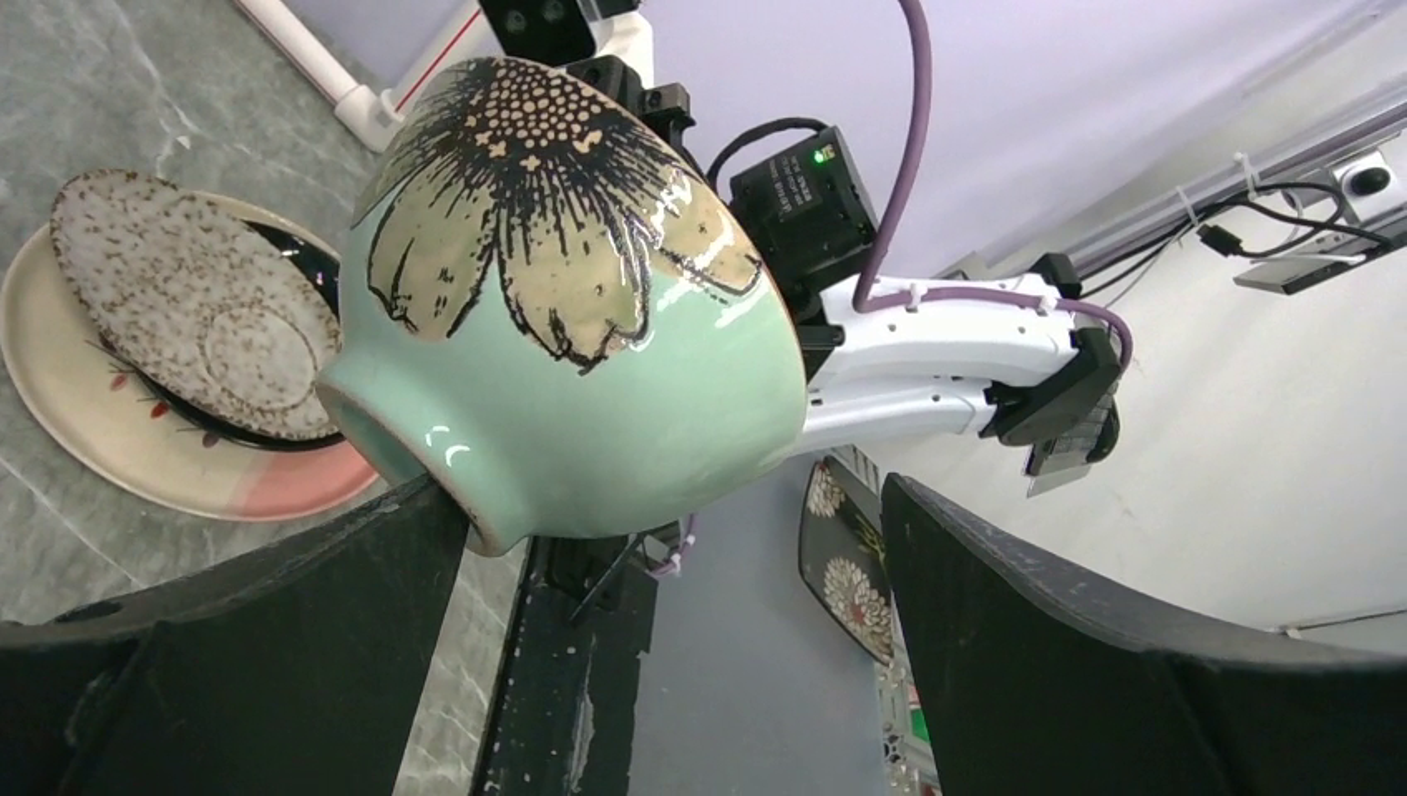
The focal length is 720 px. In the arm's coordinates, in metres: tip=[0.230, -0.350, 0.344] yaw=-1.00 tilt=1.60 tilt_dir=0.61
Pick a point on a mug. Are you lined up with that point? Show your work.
Mug: at (564, 368)
Going straight down, the gripper lands at: (150, 771)
Offset right in the picture ≈ -0.035 m (measured parallel to the ground, though from here the point appears right of the landing spot)
Offset up in the picture ≈ 0.002 m
Picture right, in the arm's axes = (cos(yaw), sin(yaw)) = (cos(-1.00), sin(-1.00)) = (0.540, -0.841)
Picture up, in the arm's axes = (-sin(yaw), cos(yaw)) = (0.841, 0.540)
Move = offset right · picture right + offset up · picture up = -0.035 · (0.540, -0.841) + 0.002 · (0.841, 0.540) = (-0.017, 0.031) m
Target = tip + move = (0.230, -0.350) + (-0.017, 0.031) = (0.213, -0.319) m
Distance to move = √((-0.017)² + 0.031²) = 0.035 m
Lined up (within 0.02 m)? 0.035 ≥ 0.02, so no
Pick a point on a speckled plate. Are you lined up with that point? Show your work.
Speckled plate: at (203, 307)
Going straight down, the gripper lands at: (150, 771)
Offset right in the picture ≈ -0.088 m (measured parallel to the ground, though from here the point appears right of the landing spot)
Offset up in the picture ≈ 0.210 m
Picture right, in the arm's axes = (cos(yaw), sin(yaw)) = (cos(-1.00), sin(-1.00)) = (0.540, -0.841)
Picture up, in the arm's axes = (-sin(yaw), cos(yaw)) = (0.841, 0.540)
Move = offset right · picture right + offset up · picture up = -0.088 · (0.540, -0.841) + 0.210 · (0.841, 0.540) = (0.129, 0.187) m
Target = tip + move = (0.230, -0.350) + (0.129, 0.187) = (0.359, -0.163) m
Distance to move = √(0.129² + 0.187²) = 0.227 m
Lined up (within 0.02 m)? 0.227 ≥ 0.02, so no
